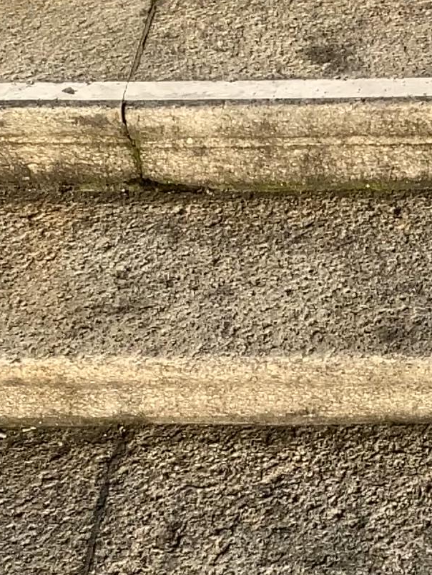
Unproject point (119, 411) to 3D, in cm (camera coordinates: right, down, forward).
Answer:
(-11, 15, 134)

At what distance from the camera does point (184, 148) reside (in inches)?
57.9

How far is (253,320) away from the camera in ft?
4.24

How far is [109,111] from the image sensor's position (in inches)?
56.9

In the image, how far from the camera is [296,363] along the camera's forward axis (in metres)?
1.24

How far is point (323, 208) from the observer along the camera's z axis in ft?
4.86

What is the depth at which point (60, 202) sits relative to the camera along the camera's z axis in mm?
1534

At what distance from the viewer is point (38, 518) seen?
1.26 m

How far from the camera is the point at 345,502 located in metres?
1.24

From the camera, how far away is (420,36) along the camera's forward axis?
1.53 m
